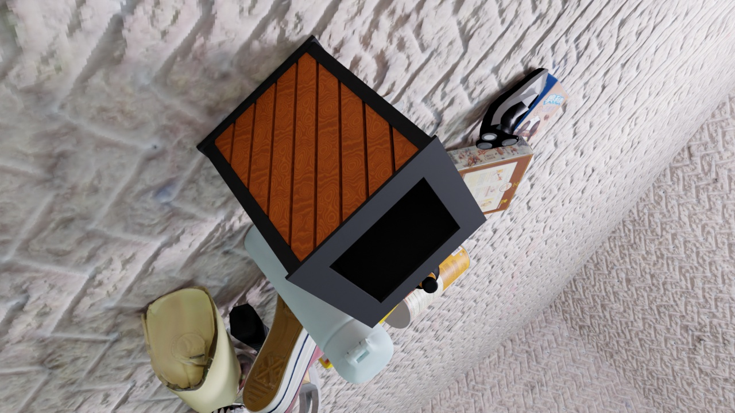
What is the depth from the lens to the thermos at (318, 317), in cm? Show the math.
Opposite edges: (245, 236), (380, 370)
Real size across the view ≈ 20.8 cm
Size in the image = sqrt((380 - 245)^2 + (370 - 236)^2) = 190 px
Focal length ≈ 530 px
Distance from the camera = focal length * real size / size in the image = 530 * 20.8 / 190 = 58.0 cm
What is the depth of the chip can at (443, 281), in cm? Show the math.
Opposite edges: (391, 327), (467, 253)
Real size across the view ≈ 19.9 cm
Size in the image = sqrt((467 - 391)^2 + (327 - 253)^2) = 106 px
Distance from the camera = focal length * real size / size in the image = 530 * 19.9 / 106 = 99.5 cm
